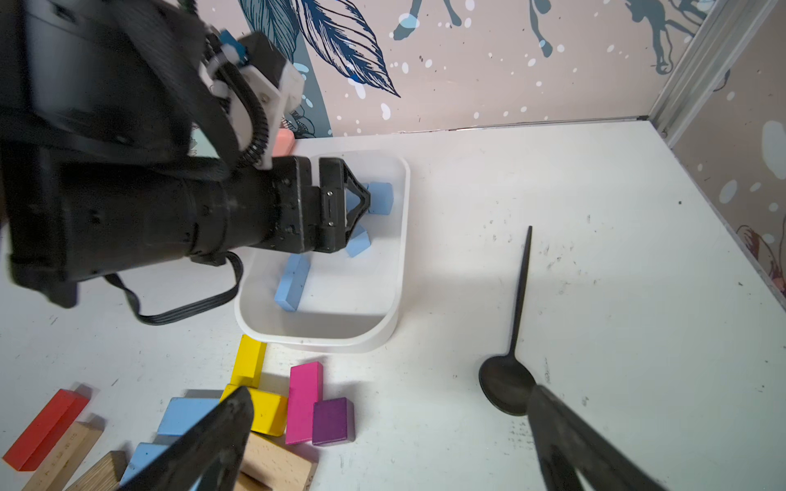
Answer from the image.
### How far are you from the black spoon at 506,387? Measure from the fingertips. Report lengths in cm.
18.5

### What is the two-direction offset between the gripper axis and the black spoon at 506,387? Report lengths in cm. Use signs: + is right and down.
(9.8, 12.2)

